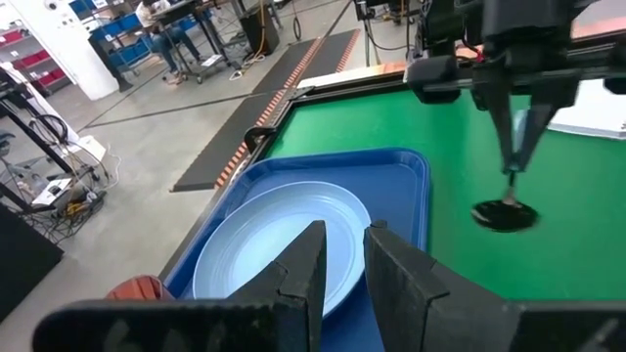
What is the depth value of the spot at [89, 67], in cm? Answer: 477.9
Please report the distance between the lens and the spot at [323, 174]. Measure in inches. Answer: 22.5
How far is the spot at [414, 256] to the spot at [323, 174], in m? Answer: 0.494
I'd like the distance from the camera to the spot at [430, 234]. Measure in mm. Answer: 402
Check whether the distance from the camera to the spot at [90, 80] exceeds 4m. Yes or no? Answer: Yes.
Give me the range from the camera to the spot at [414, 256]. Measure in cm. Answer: 7.7
